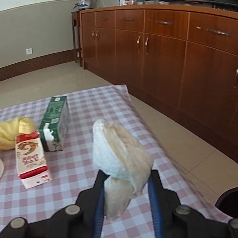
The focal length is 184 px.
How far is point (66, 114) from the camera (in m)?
0.386
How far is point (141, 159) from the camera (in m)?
0.112
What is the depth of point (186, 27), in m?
0.869
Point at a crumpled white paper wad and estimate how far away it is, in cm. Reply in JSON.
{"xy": [120, 149], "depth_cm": 11.0}
